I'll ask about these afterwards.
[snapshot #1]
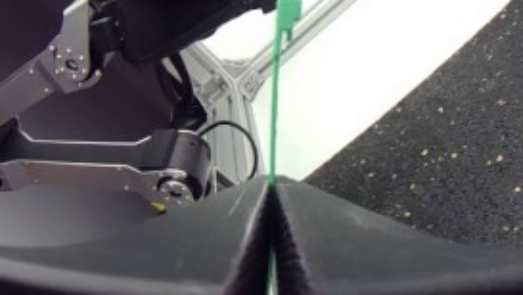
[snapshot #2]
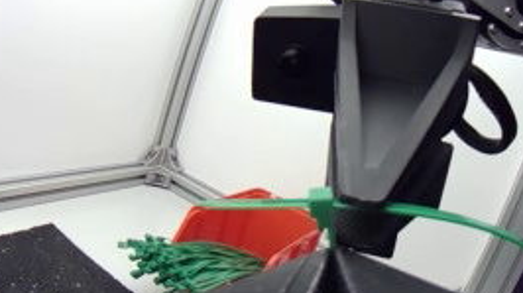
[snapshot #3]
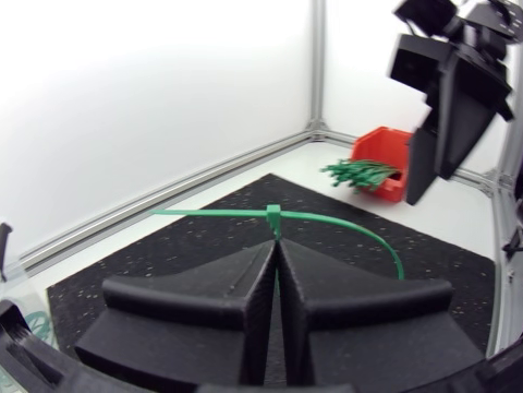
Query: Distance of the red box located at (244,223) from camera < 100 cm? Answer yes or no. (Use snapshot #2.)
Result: yes
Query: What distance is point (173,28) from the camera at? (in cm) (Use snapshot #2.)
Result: 90.7
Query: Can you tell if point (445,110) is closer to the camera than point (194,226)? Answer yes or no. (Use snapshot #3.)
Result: yes
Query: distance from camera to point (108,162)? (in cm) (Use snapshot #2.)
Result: 90.3
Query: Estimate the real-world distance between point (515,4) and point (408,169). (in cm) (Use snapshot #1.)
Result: 23.5
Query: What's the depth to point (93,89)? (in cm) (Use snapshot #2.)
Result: 79.1
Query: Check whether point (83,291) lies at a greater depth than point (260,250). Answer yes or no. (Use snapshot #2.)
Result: no
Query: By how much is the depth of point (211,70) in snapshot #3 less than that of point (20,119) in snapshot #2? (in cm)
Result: 11.3
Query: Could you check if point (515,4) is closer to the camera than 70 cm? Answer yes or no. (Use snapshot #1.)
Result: yes
